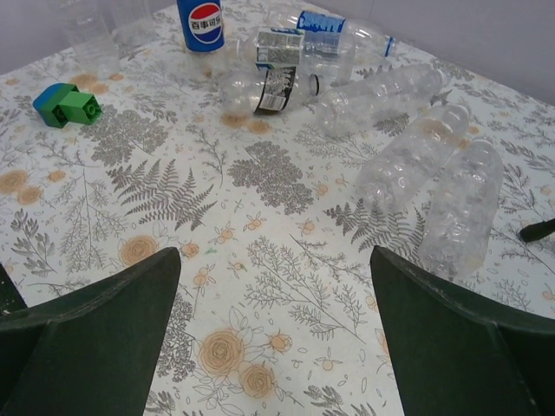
(1) If I'm looking through this camera, how far away is the spot at (29, 63) (inches)? Tell me briefly.
Solution: The spot at (29, 63) sits 24.9 inches from the camera.
(2) I'm trying to tell which is farther from the camera, the spot at (366, 184) or the spot at (65, 315). Use a full sentence.
Solution: Between the spot at (366, 184) and the spot at (65, 315), the greater distance from the camera belongs to the spot at (366, 184).
(3) Work out how far the spot at (366, 184) is from the spot at (65, 315). Answer in inches. Use a full sentence.
Solution: The vector from the spot at (366, 184) to the spot at (65, 315) has a length of 13.8 inches.
(4) the depth at the spot at (294, 308) (inches)? Use a full sentence.
Solution: In camera coordinates, the spot at (294, 308) has a depth of 13.3 inches.
(5) How far away from the viewer does the spot at (225, 301) sit (inches)? Use a full sentence.
Solution: Relative to the camera, the spot at (225, 301) sits at a depth of 13.5 inches.
(6) How far off is the spot at (23, 182) from whoever took this picture (inches)? Use a full sentence.
Solution: The range from the camera to the spot at (23, 182) is 17.1 inches.
